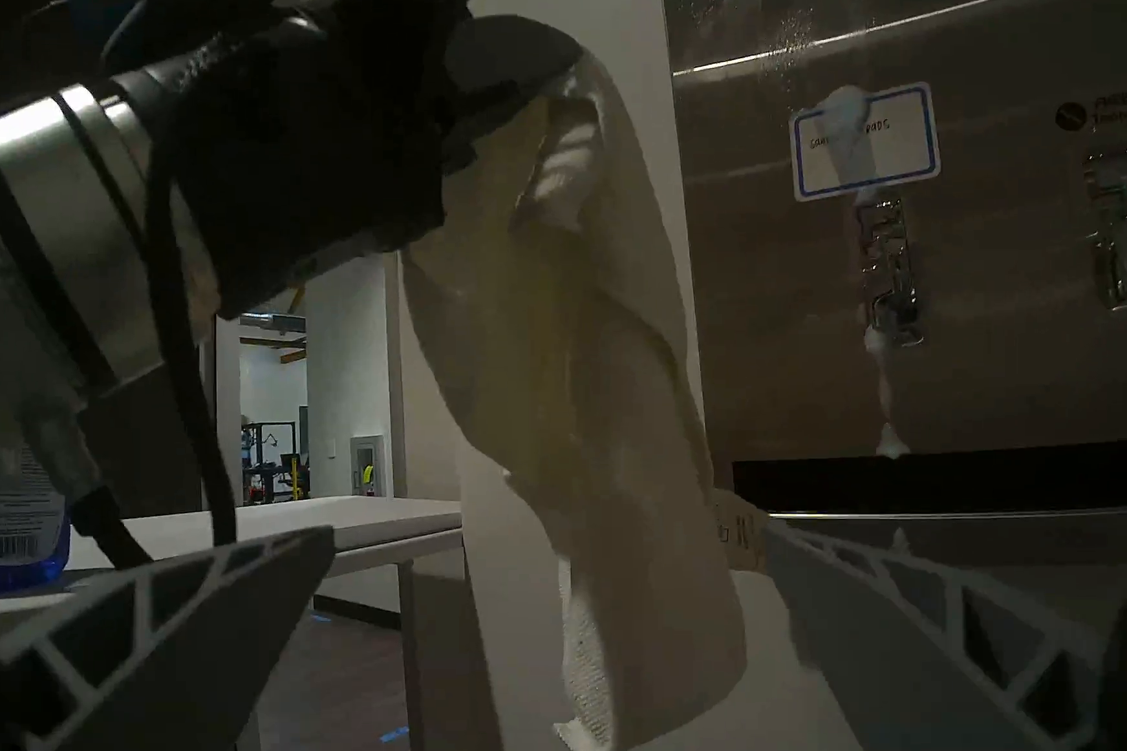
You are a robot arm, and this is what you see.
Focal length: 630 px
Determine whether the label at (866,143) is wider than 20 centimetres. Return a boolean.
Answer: False
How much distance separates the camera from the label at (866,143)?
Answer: 35.7 centimetres.
